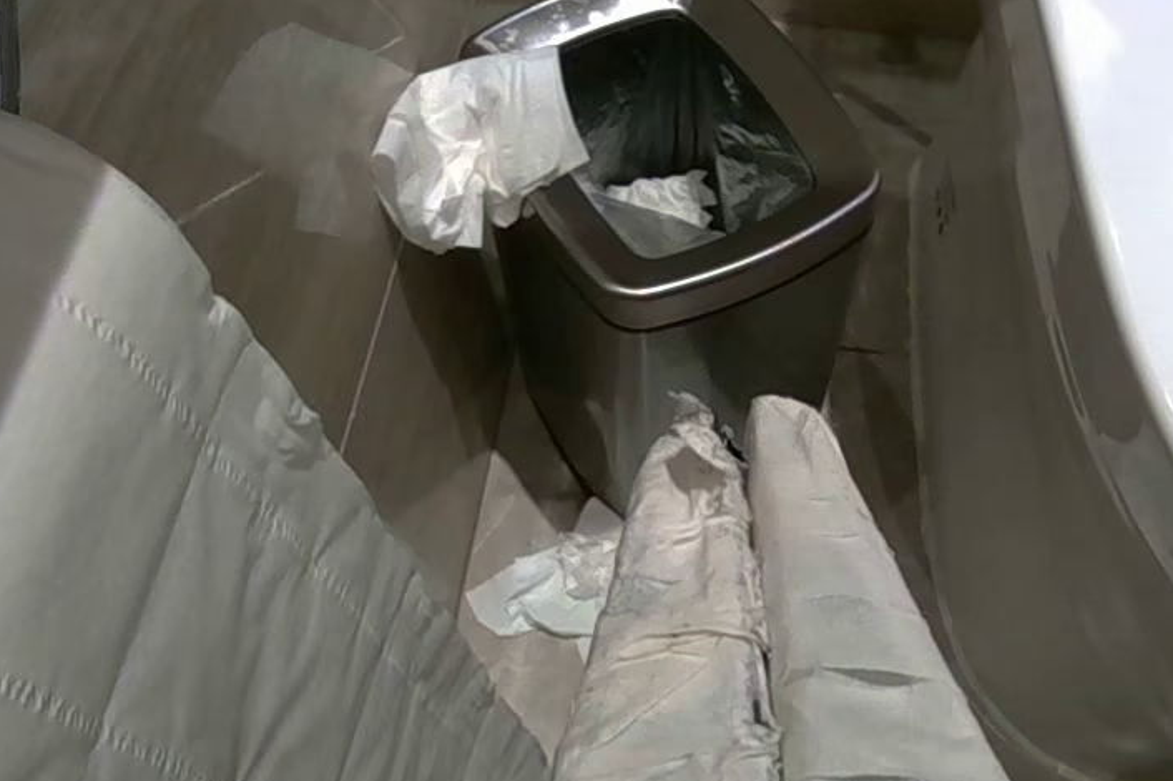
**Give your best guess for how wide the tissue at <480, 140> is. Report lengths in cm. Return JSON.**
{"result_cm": 10.2}

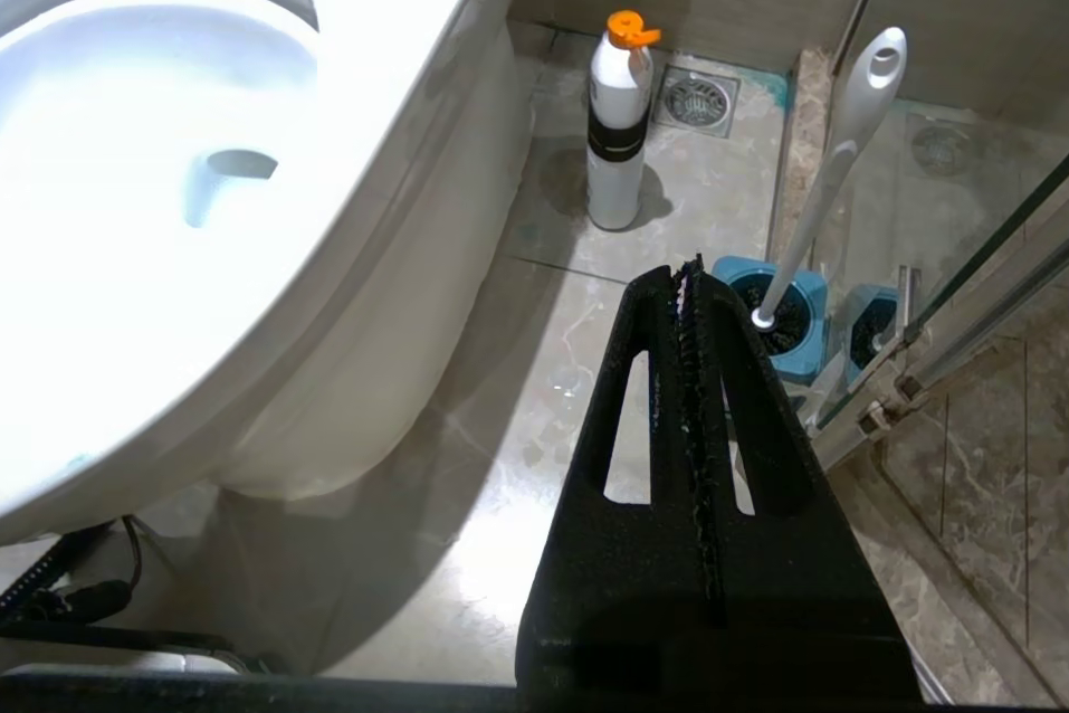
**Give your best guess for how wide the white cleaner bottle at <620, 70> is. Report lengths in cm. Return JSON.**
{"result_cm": 5.5}

